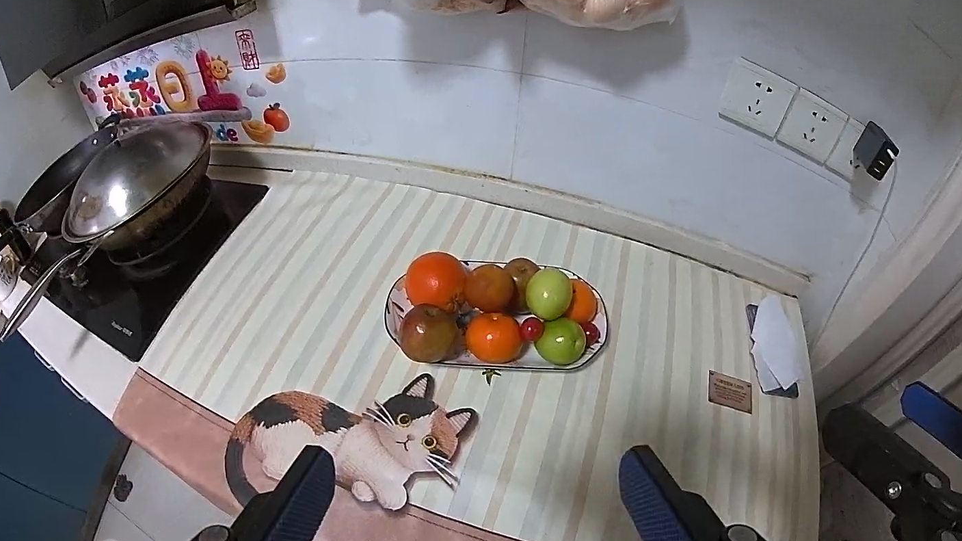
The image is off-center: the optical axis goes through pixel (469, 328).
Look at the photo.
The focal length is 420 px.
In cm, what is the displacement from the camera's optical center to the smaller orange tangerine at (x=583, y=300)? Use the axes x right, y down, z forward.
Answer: (12.9, -4.0, 48.8)
